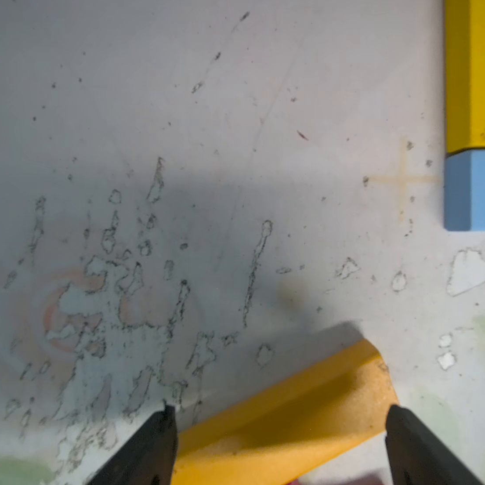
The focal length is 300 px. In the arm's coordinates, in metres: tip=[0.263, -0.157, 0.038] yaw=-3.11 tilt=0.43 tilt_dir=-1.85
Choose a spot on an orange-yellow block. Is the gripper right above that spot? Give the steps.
Orange-yellow block: pixel (293, 420)
Where the gripper would land: (272, 371)
Offset right in the picture ≈ 0.007 m
Offset up in the picture ≈ -0.014 m
Picture right, in the arm's axes = (cos(yaw), sin(yaw)) = (cos(-3.11), sin(-3.11)) = (-1.000, -0.032)
Picture up, in the arm's axes = (-sin(yaw), cos(yaw)) = (0.032, -1.000)
Move = offset right · picture right + offset up · picture up = 0.007 · (-1.000, -0.032) + (-0.014) · (0.032, -1.000) = (-0.007, 0.014) m
Goal = tip + move = (0.263, -0.157) + (-0.007, 0.014) = (0.256, -0.143) m
Distance to move = √((-0.007)² + 0.014²) = 0.016 m
Lined up (within 0.02 m)? 0.016 < 0.02, so yes
